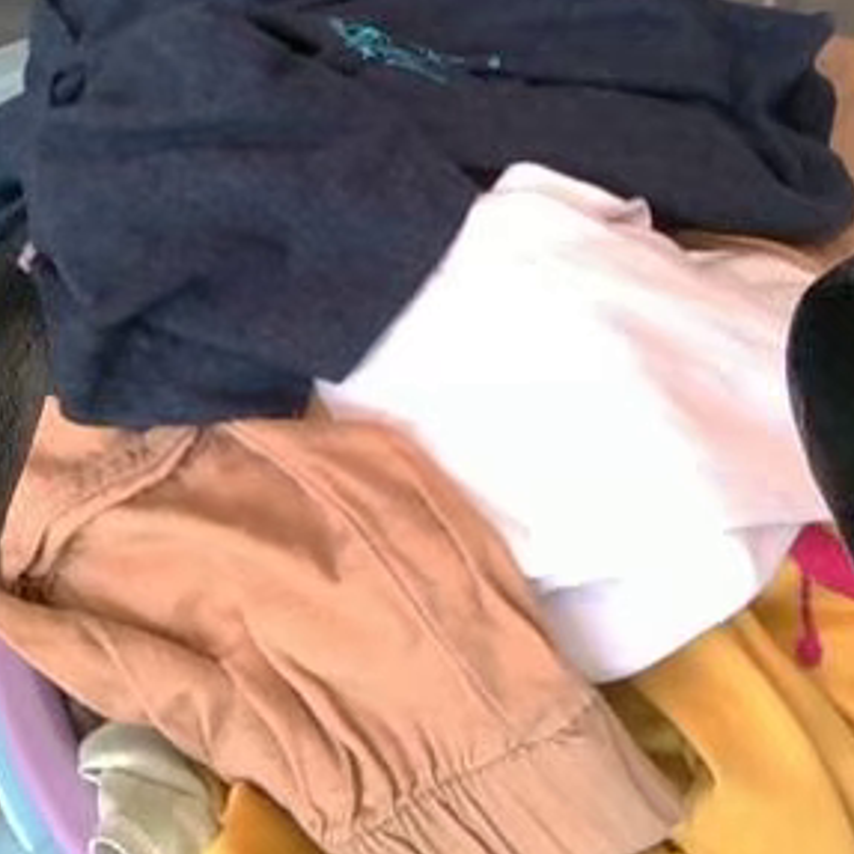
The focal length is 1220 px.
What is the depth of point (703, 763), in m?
0.232
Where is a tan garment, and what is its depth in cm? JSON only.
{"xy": [275, 593], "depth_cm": 24.2}
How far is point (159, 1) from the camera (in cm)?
39.5
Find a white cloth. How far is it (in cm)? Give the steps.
Position in the image: (587, 370)
Endpoints: (462, 227), (780, 561)
Size in the image = √((780 − 462)² + (561 − 227)²) = 461 px
Actual size ≈ 9.2 cm
Distance from the camera = focal length × actual size / size in the image = 1220 × 9.2 / 461 = 24.3 cm
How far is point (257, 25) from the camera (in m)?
0.303
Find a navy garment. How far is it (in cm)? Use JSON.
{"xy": [284, 75], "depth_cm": 27.5}
